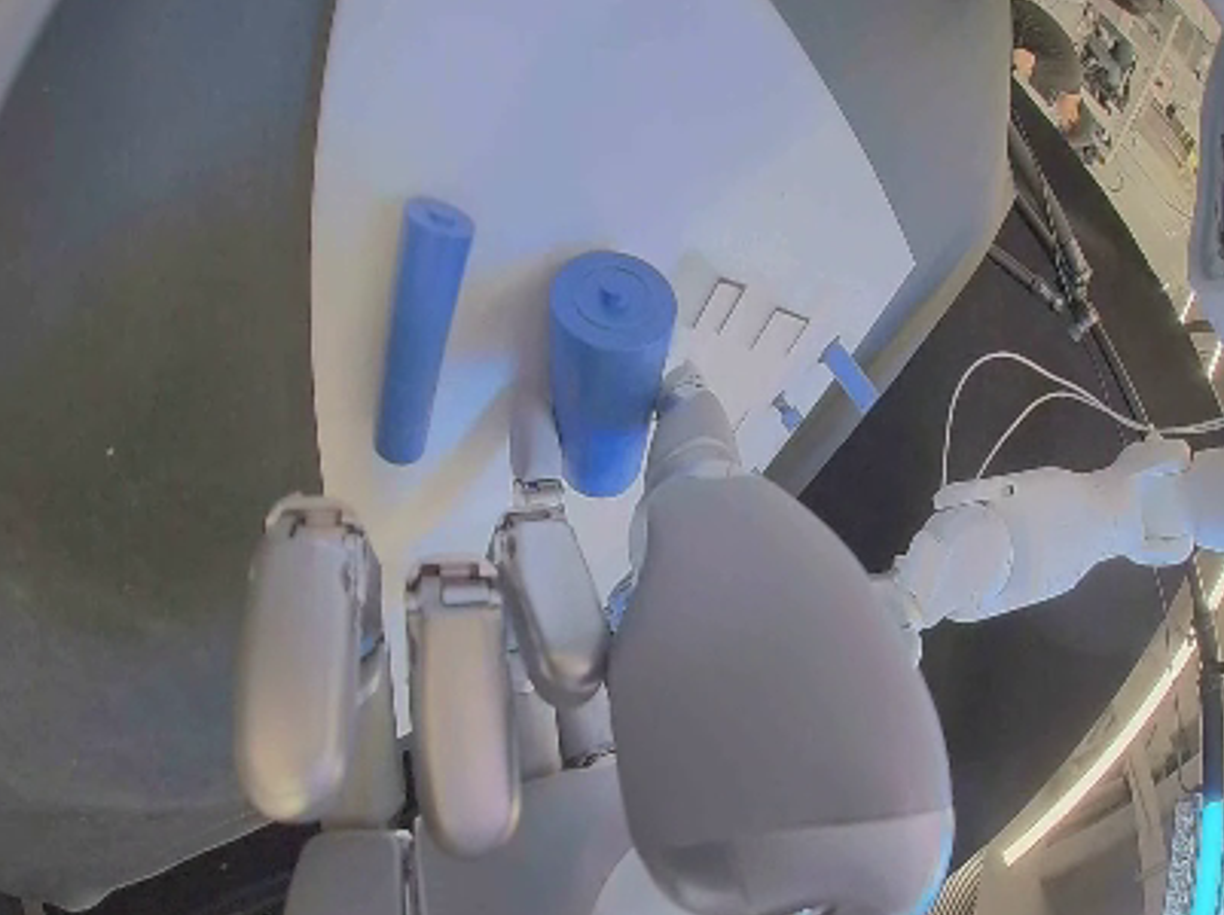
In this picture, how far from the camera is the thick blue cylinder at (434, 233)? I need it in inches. Approximately 2.5 in.
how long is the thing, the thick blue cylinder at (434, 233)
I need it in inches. Roughly 1.9 in.
